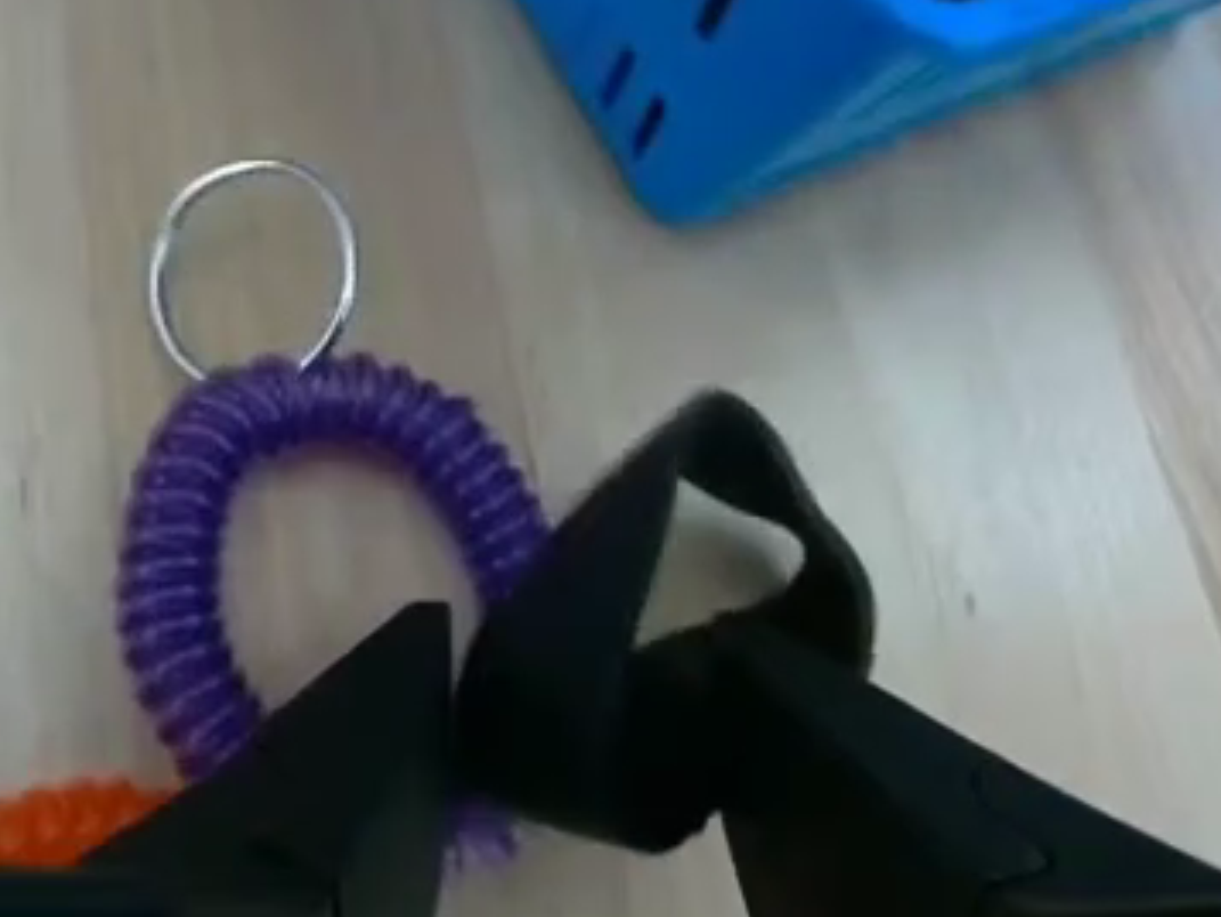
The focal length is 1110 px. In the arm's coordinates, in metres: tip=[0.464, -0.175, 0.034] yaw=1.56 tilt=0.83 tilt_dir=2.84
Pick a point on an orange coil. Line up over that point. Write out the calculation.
Orange coil: at (32, 829)
Spot straight below the gripper: (568, 666)
Offset right in the picture ~ -0.049 m
Offset up in the picture ~ -0.014 m
Picture right, in the arm's axes = (cos(yaw), sin(yaw)) = (cos(1.56), sin(1.56)) = (0.011, 1.000)
Picture up, in the arm's axes = (-sin(yaw), cos(yaw)) = (-1.000, 0.011)
Move = offset right * picture right + offset up * picture up = -0.049 * (0.011, 1.000) + (-0.014) * (-1.000, 0.011) = (0.013, -0.049) m
Target = tip + move = (0.464, -0.175) + (0.013, -0.049) = (0.477, -0.224) m
Distance to move = sqrt(0.013**2 + (-0.049)**2) = 0.051 m
Already lined up (within 0.02 m)? 0.051 >= 0.02, so no
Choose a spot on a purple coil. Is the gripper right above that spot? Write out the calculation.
Purple coil: at (477, 487)
Spot straight below the gripper: (568, 666)
Offset right in the picture ~ -0.002 m
Offset up in the picture ~ 0.027 m
Picture right, in the arm's axes = (cos(yaw), sin(yaw)) = (cos(1.56), sin(1.56)) = (0.011, 1.000)
Picture up, in the arm's axes = (-sin(yaw), cos(yaw)) = (-1.000, 0.011)
Move = offset right * picture right + offset up * picture up = -0.002 * (0.011, 1.000) + 0.027 * (-1.000, 0.011) = (-0.027, -0.002) m
Target = tip + move = (0.464, -0.175) + (-0.027, -0.002) = (0.437, -0.177) m
Distance to move = sqrt((-0.027)**2 + (-0.002)**2) = 0.027 m
Lined up (within 0.02 m)? 0.027 >= 0.02, so no
